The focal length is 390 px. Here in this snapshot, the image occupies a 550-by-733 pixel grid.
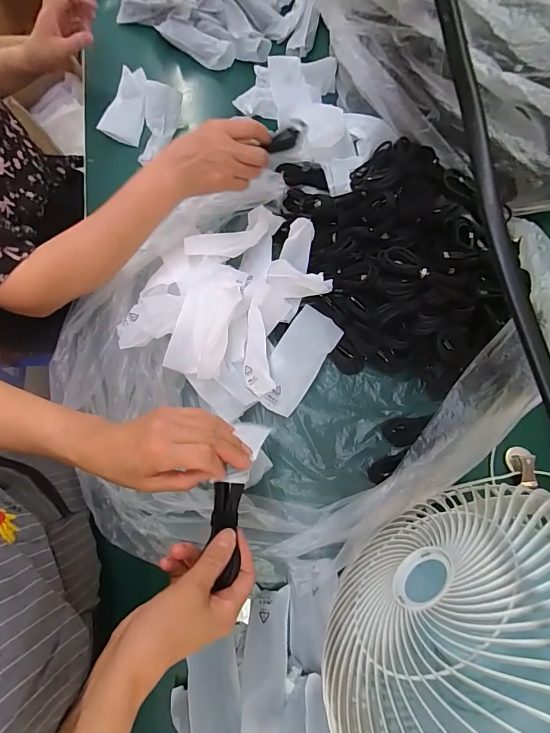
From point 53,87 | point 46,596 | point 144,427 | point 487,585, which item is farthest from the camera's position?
point 53,87

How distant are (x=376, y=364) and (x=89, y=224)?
15.22 inches

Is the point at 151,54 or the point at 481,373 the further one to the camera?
the point at 151,54

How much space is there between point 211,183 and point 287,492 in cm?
37.0

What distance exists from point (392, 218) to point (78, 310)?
0.420 m

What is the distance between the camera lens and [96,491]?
1.471 feet

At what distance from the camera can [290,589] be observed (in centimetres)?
43.9

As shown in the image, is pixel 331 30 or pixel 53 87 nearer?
pixel 331 30

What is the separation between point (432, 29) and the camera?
0.490m

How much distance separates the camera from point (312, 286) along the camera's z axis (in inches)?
19.57

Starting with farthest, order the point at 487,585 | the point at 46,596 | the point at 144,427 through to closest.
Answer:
the point at 144,427 → the point at 46,596 → the point at 487,585

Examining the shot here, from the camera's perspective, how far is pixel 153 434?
0.322 meters

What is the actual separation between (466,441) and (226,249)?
358mm

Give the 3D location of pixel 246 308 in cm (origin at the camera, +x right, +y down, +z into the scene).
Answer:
(-3.6, -7.4, 50.3)

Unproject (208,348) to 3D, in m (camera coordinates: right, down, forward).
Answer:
(-0.077, -0.021, 0.459)

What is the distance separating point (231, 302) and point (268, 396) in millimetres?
126

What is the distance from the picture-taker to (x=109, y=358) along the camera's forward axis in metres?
0.487

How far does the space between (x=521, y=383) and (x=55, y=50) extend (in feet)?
2.529

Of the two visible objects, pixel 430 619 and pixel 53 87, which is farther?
pixel 53 87

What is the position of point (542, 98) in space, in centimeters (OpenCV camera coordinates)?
(30.3, -30.3, 44.6)

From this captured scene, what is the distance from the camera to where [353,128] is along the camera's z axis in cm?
55.8

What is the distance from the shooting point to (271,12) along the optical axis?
0.651 meters

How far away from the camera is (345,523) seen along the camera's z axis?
0.436 metres
